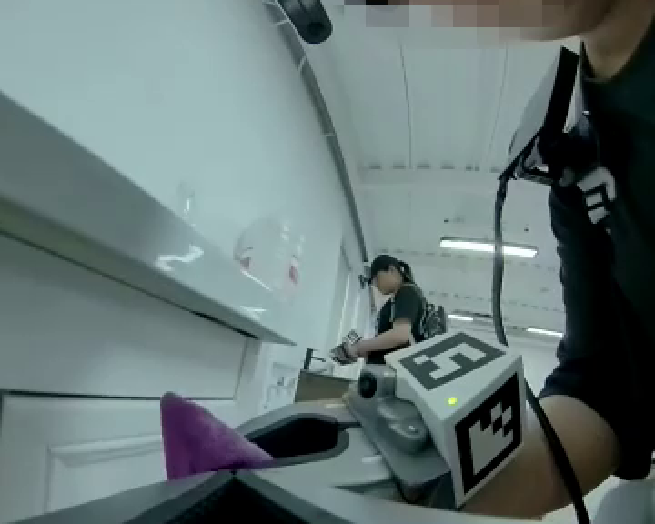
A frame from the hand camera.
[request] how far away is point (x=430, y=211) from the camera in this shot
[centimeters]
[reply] Approx. 358.9 centimeters.
